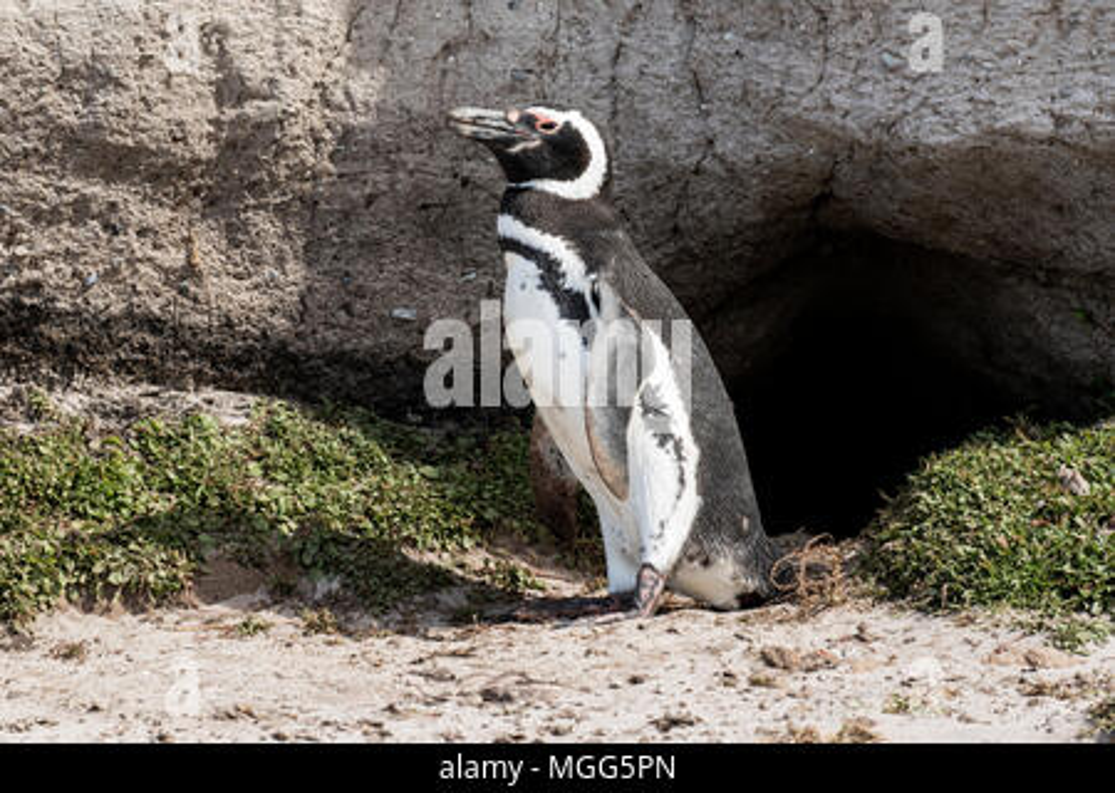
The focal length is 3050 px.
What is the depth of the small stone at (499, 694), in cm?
692.0
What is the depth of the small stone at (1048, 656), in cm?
708.6
